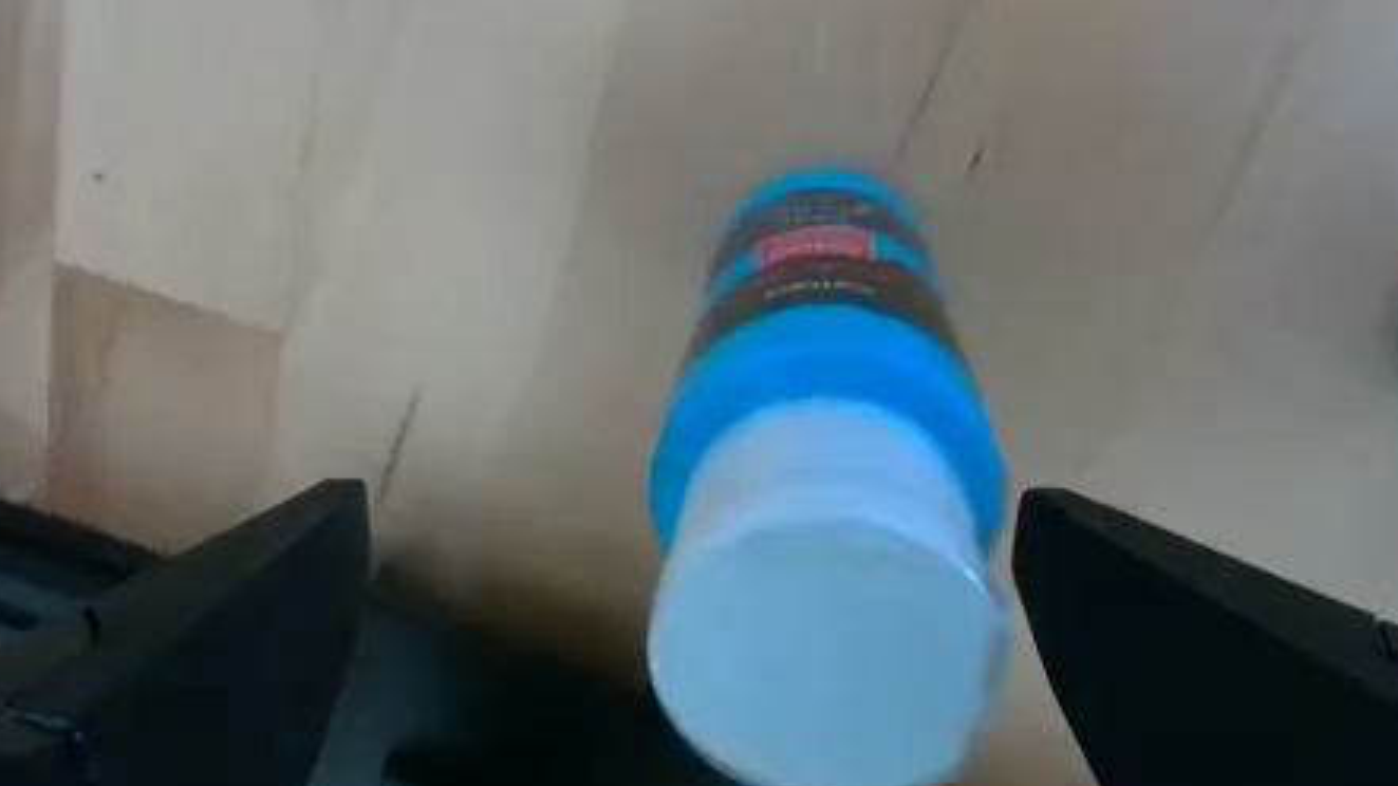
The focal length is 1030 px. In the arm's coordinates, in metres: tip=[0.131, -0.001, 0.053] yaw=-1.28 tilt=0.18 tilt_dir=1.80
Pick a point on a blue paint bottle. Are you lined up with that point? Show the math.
Blue paint bottle: pixel (816, 356)
Where the gripper would land: (687, 527)
Gap right in the image ~ 0.012 m
Gap up in the image ~ 0.023 m
Image right, in the arm's axes = (cos(yaw), sin(yaw)) = (cos(-1.28), sin(-1.28)) = (0.287, -0.958)
Image up, in the arm's axes = (-sin(yaw), cos(yaw)) = (0.958, 0.287)
Move = gap right * image right + gap up * image up = 0.012 * (0.287, -0.958) + 0.023 * (0.958, 0.287) = (0.025, -0.005) m
Target = tip + move = (0.131, -0.001) + (0.025, -0.005) = (0.156, -0.006) m
Length of the move = sqrt(0.025**2 + (-0.005)**2) = 0.025 m
Lined up (within 0.02 m)? 0.025 >= 0.02, so no
